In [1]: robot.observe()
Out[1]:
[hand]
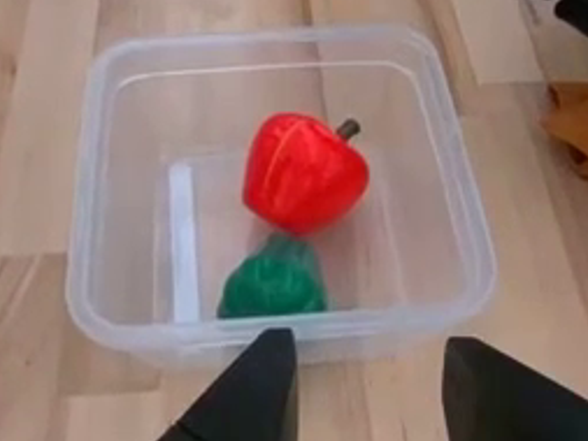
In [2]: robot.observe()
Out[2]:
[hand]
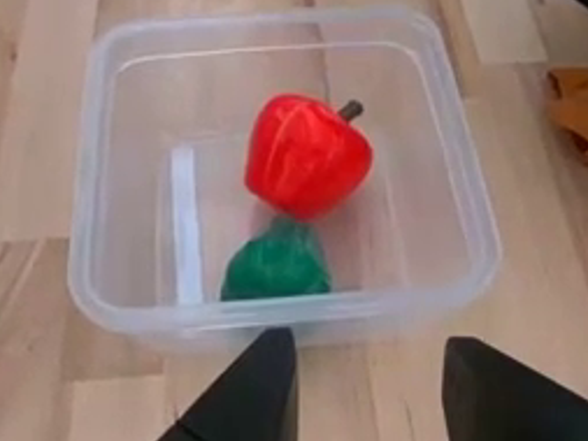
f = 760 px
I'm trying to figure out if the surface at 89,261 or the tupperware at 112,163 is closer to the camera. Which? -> The surface at 89,261
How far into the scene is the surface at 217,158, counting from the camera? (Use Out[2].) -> 40.8 centimetres
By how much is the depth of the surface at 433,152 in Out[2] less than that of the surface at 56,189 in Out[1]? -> 6.0 centimetres
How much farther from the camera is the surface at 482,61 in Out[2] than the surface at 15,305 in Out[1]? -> 9.1 centimetres
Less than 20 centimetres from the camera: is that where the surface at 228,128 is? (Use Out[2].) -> Nope
